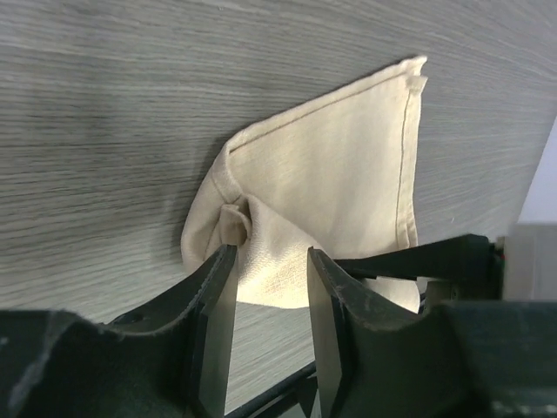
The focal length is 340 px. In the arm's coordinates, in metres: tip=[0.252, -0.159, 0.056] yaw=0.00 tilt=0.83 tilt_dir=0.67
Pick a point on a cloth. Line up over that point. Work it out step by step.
Cloth: pixel (318, 174)
Spot straight below the gripper: (226, 226)
Error right in the image ≈ 0.081 m
Error up in the image ≈ 0.009 m
Image right, in the arm's axes = (cos(yaw), sin(yaw)) = (cos(0.00), sin(0.00)) = (1.000, 0.000)
Image up, in the arm's axes = (-sin(yaw), cos(yaw)) = (0.000, 1.000)
Move = error right × image right + error up × image up = 0.081 × (1.000, 0.000) + 0.009 × (0.000, 1.000) = (0.081, 0.009) m
Goal = tip + move = (0.252, -0.159) + (0.081, 0.009) = (0.333, -0.150) m
Length of the move = √(0.081² + 0.009²) = 0.081 m
Lined up already (within 0.02 m)? 0.081 ≥ 0.02, so no
